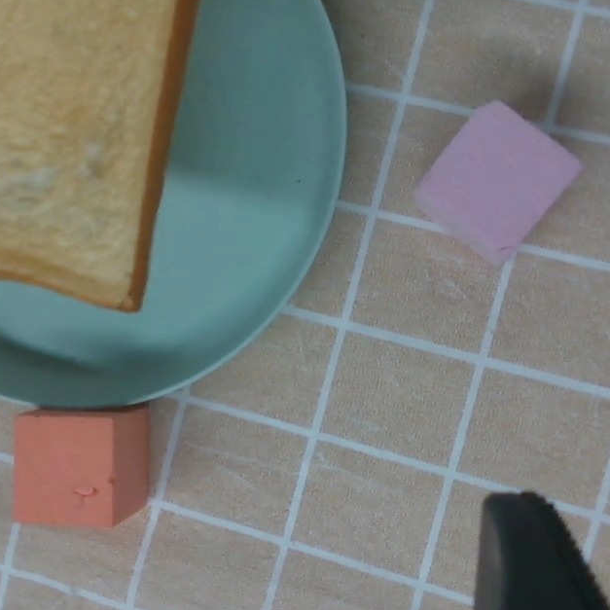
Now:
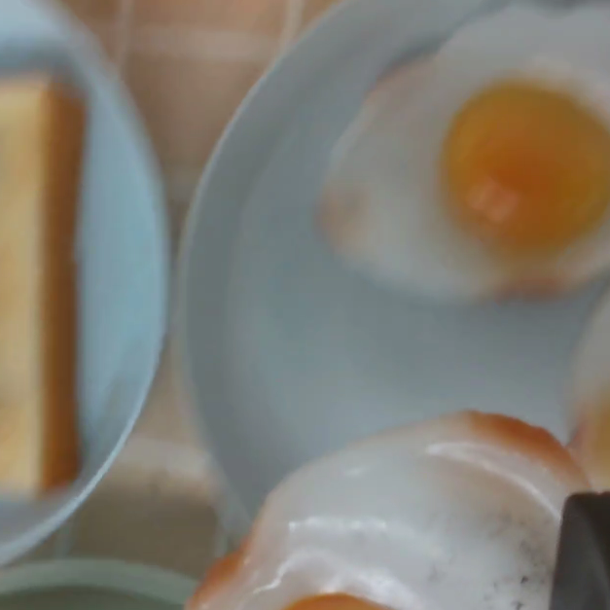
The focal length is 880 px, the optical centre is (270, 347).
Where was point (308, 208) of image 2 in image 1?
out of view
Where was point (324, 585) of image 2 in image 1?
out of view
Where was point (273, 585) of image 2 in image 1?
out of view
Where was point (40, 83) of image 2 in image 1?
out of view
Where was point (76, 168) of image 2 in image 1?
out of view
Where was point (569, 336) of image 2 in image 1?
out of view
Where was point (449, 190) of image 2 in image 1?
out of view
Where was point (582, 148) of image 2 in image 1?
out of view
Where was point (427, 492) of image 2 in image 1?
out of view
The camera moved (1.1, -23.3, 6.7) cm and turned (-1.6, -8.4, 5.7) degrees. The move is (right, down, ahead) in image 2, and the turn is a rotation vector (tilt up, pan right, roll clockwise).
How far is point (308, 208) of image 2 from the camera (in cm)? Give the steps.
Match in image 1: out of view, so can't triangulate
Depth by eye ≈ 22.1 cm
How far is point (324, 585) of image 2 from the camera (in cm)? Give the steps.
Match in image 1: out of view, so can't triangulate
Depth by eye ≈ 12.5 cm
